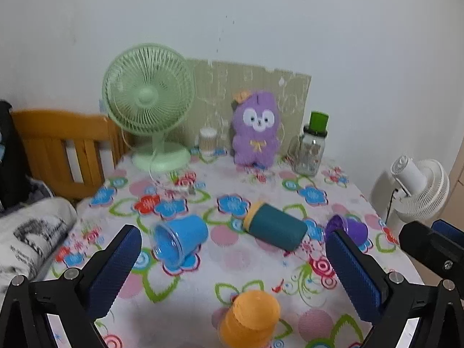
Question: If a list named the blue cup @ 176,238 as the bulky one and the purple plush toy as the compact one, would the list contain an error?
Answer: Yes

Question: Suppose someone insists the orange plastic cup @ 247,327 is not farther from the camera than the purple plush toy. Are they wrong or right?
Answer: Right

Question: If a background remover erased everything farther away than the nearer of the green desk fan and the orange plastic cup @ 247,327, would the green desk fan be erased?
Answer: Yes

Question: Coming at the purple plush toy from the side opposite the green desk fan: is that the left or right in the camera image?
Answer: Right

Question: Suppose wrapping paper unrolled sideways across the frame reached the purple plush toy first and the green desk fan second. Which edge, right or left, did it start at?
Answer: Right

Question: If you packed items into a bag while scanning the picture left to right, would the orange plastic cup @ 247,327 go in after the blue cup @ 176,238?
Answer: Yes

